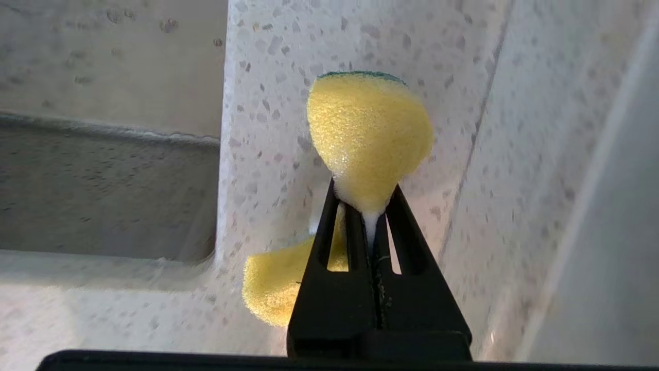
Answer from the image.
If I'm looking through this camera, how far away is the point at (475,150)? Reply in plain English.

In this image, the depth of the point at (475,150) is roughly 0.134 meters.

I'm wondering how far the point at (475,150) is from the point at (240,163). Reply in plain English.

The vector from the point at (240,163) to the point at (475,150) has a length of 0.094 meters.

Give me the range from the camera to the point at (104,266). Reply in plain English.

The z-distance from the camera to the point at (104,266) is 0.143 meters.

Distance of the point at (363,67) from the lens? Reply in plain English.

From where the picture was taken, the point at (363,67) is about 0.121 meters away.

